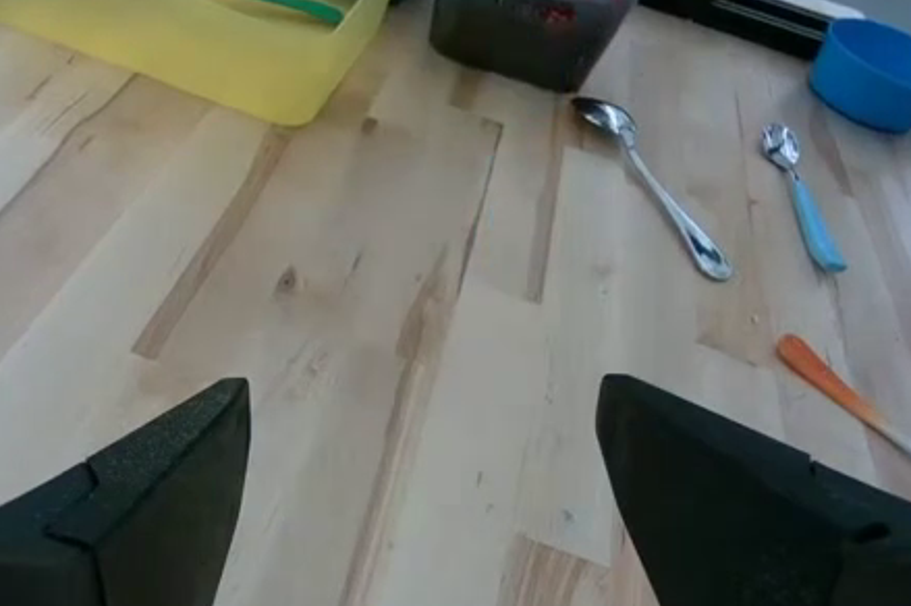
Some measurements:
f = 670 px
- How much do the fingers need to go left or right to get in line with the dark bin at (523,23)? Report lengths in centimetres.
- Right: 9.8 cm.
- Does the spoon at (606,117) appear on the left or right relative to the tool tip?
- Right.
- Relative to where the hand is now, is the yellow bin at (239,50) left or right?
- Left.
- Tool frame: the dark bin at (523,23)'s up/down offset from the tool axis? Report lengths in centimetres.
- Up: 6.8 cm.
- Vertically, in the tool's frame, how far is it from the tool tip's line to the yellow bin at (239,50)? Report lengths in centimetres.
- Up: 5.1 cm.
